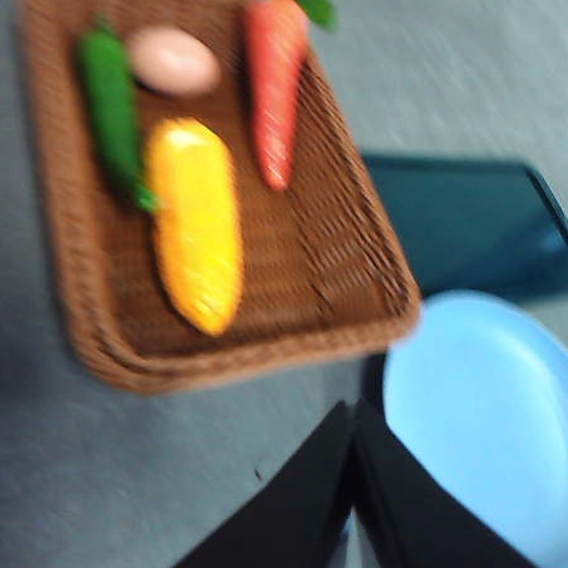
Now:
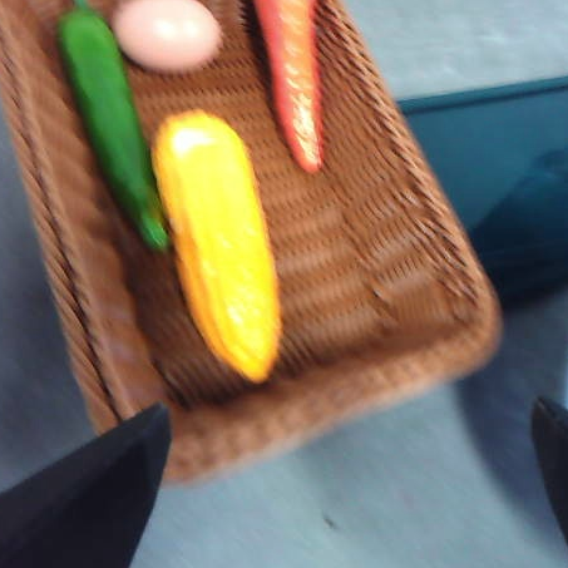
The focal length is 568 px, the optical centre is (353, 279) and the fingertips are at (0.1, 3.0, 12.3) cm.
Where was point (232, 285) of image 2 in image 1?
[204, 253]
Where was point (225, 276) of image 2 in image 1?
[199, 245]
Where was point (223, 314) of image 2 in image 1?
[194, 276]
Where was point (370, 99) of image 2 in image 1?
[335, 138]
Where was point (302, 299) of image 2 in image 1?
[256, 287]
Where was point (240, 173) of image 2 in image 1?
[223, 171]
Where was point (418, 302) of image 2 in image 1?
[356, 301]
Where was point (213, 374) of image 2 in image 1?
[170, 333]
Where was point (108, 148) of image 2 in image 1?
[108, 137]
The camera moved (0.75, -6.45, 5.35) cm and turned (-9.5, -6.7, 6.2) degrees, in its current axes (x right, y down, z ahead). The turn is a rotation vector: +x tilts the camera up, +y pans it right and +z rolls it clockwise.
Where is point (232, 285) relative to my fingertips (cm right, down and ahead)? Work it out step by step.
Same point in image 1: (204, 253)
Lens distortion: small
Without the rotation = (204, 253) rotated by (9.5, 6.7, -6.2) degrees = (264, 172)
Disparity in y = 172 − 285 = -113 px
Pixels from centre = 172 − 279 = -107 px
Depth = (focal length × move down − pixels from centre × move ahead) ÷ disparity = (568 × (-6.45) − (-107) × 5.35) ÷ (-113) = (-3663.6 − (-572.45)) ÷ (-113) = -3091.15 ÷ (-113) = 27.4 cm
Right of the camera = (x − centre x) × depth ÷ focal length = (232 − 353) × 27.4 ÷ 568 = -5.8 cm
Down from the camera = (y − centre y) × depth ÷ focal length = (285 − 279) × 27.4 ÷ 568 = 0.3 cm
From the fingertips = (right, down, depth) − fingertips = (-5.8, 0.3, 27.4) − (0.1, 3.0, 12.3) = (-5.9, -2.7, 15.1) cm
Is that point where the fingertips would close? no
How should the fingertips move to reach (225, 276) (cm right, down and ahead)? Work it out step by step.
Same point in image 1: (199, 245)
Lens distortion: small
Without the rotation = (199, 245) rotated by (9.5, 6.7, -6.2) degrees = (258, 164)
Disparity in y = 164 − 276 = -112 px
Pixels from centre = 164 − 279 = -115 px
Depth = (focal length × move down − pixels from centre × move ahead) ÷ disparity = (568 × (-6.45) − (-115) × 5.35) ÷ (-112) = (-3663.6 − (-615.25)) ÷ (-112) = -3048.35 ÷ (-112) = 27.2 cm
Right of the camera = (x − centre x) × depth ÷ focal length = (225 − 353) × 27.2 ÷ 568 = -6.1 cm
Down from the camera = (y − centre y) × depth ÷ focal length = (276 − 279) × 27.2 ÷ 568 = -0.1 cm
From the fingertips = (right, down, depth) − fingertips = (-6.1, -0.1, 27.2) − (0.1, 3.0, 12.3) = (-6.2, -3.1, 14.9) cm
Is that point where the fingertips would close? no
